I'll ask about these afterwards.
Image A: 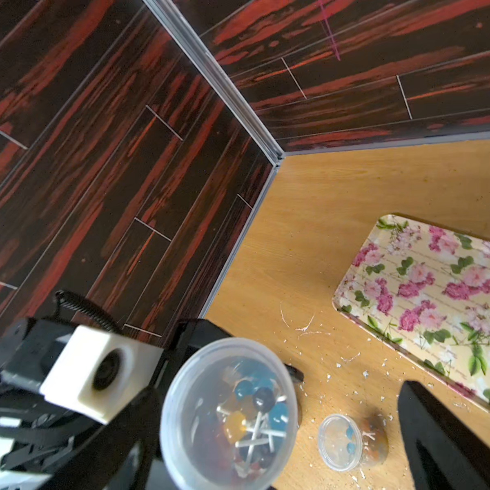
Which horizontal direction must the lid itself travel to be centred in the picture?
left
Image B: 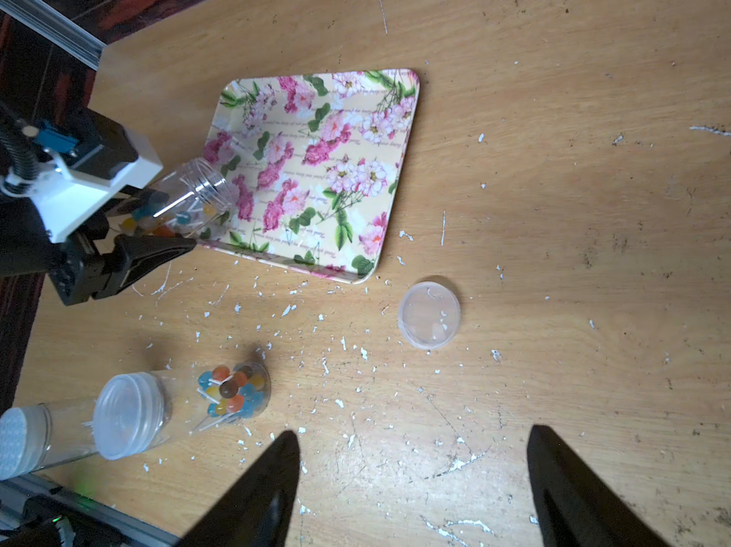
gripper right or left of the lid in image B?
right
